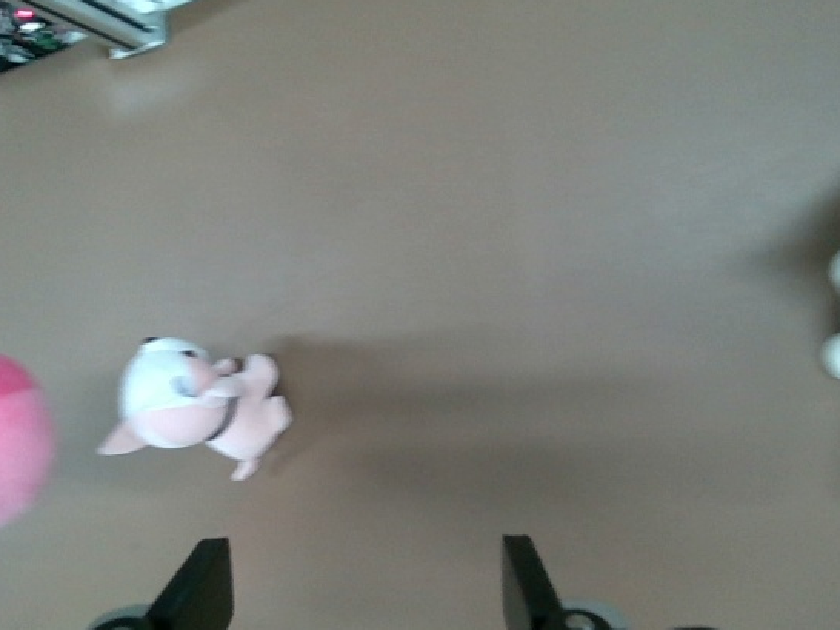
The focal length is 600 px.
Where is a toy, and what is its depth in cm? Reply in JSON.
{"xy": [183, 399], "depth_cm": 57.2}
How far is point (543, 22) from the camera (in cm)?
55.7
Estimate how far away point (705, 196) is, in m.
0.520
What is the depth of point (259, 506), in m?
0.742
